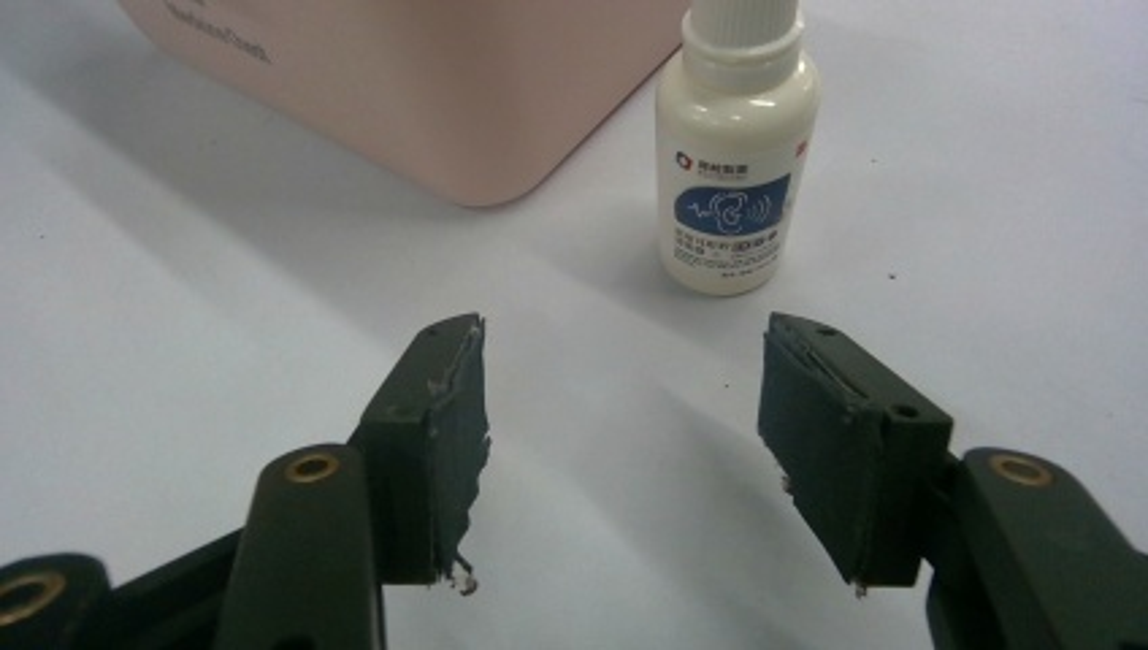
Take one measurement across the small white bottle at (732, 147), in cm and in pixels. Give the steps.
Real size ≈ 2.7 cm
Edge pixels: (659, 147), (805, 147)
Size in pixels = 805 − 659 = 146 px
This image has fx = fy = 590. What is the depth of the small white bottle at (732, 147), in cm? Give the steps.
Depth = focal length × real size / size in pixels = 590 × 2.7 / 146 = 10.9 cm
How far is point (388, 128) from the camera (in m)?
0.155
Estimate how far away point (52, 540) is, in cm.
13.5
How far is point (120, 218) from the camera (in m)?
0.193
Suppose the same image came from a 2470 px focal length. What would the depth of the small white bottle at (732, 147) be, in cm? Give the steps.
Depth = focal length × real size / size in pixels = 2470 × 2.7 / 146 = 45.7 cm
